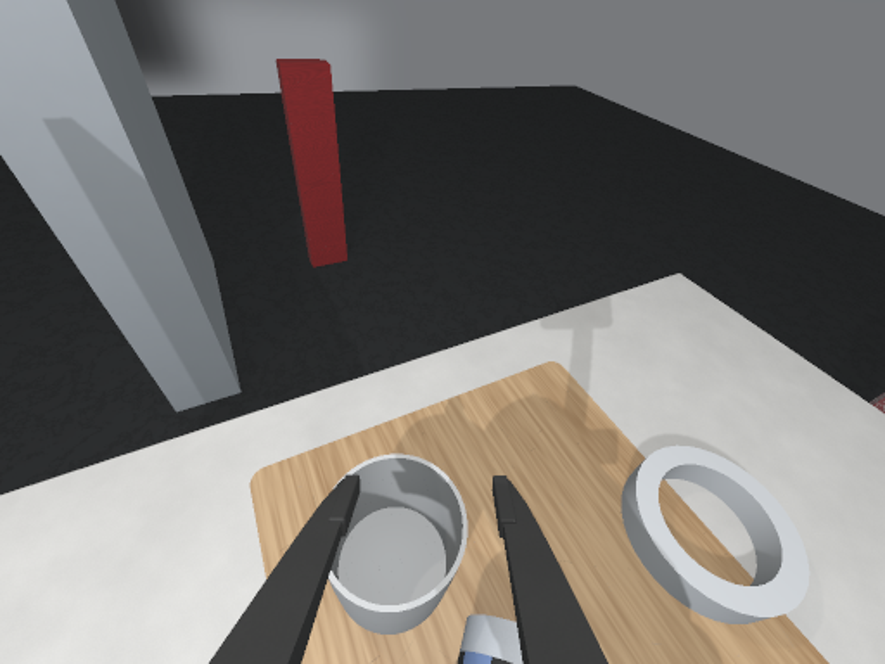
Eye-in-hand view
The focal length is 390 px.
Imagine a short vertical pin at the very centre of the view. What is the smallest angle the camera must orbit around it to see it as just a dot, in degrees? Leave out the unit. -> 45
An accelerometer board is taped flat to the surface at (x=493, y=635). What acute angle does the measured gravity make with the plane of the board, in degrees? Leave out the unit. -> 53
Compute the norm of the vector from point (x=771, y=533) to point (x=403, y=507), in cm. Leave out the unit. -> 24.4
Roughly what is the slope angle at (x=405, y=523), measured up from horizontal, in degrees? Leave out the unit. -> 0
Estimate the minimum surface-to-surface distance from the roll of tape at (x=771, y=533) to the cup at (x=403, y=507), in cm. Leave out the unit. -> 12.4
